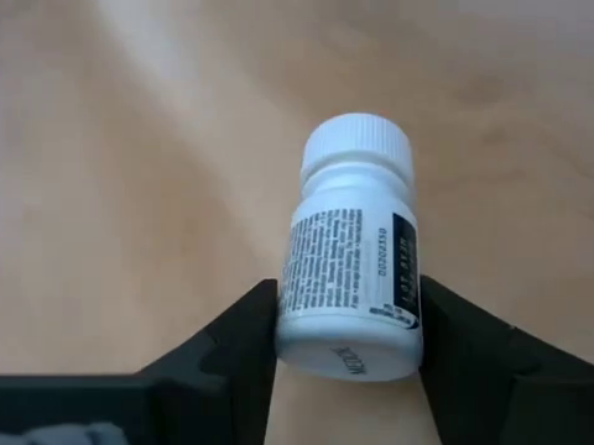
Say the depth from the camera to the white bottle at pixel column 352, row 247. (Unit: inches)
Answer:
3.6 in
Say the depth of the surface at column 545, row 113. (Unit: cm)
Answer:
15.9 cm
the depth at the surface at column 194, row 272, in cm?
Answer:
15.1 cm
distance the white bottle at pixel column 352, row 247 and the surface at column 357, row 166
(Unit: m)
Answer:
0.026 m
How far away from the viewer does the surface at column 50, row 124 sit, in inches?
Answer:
9.1 in
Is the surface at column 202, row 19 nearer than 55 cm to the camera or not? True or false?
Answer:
true
